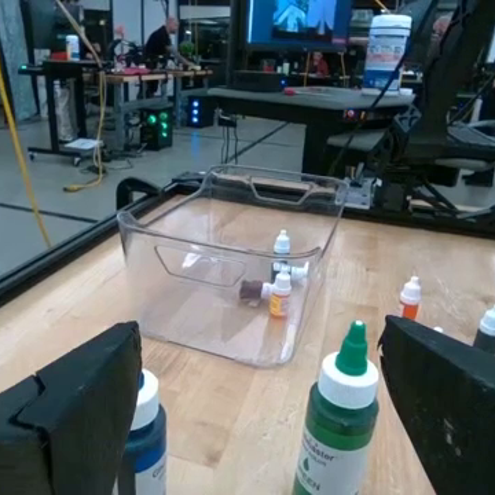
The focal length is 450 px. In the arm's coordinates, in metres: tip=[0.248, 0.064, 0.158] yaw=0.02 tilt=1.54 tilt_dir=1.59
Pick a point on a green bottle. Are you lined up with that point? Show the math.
Green bottle: pixel (340, 411)
Spot straight below the gripper: below the picture
Offset right in the picture ≈ 0.052 m
Offset up in the picture ≈ 0.074 m
Picture right, in the arm's axes = (cos(yaw), sin(yaw)) = (cos(0.02), sin(0.02)) = (1.000, 0.020)
Picture up, in the arm's axes = (-sin(yaw), cos(yaw)) = (-0.020, 1.000)
Move = offset right · picture right + offset up · picture up = 0.052 · (1.000, 0.020) + 0.074 · (-0.020, 1.000) = (0.051, 0.075) m
New position = tip + move = (0.248, 0.064) + (0.051, 0.075) = (0.299, 0.139) m
Distance to move = √(0.051² + 0.075²) = 0.091 m
Lined up (within 0.02 m)? 0.091 ≥ 0.02, so no
